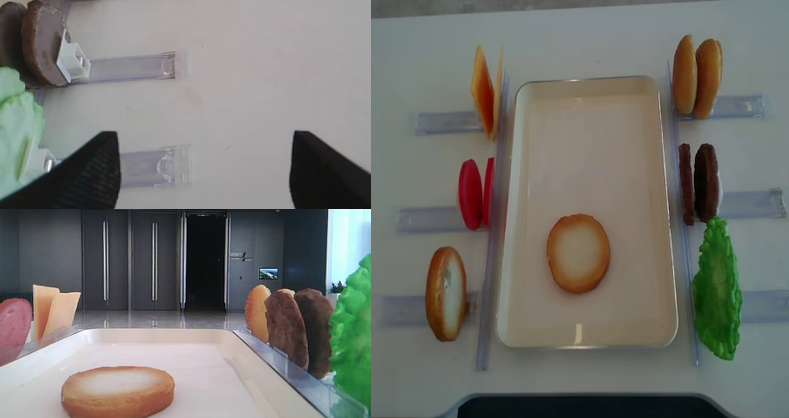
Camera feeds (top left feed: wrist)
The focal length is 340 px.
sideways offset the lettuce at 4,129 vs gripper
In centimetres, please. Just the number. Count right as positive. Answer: -15.2
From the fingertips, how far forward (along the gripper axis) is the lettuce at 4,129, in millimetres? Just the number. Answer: 128
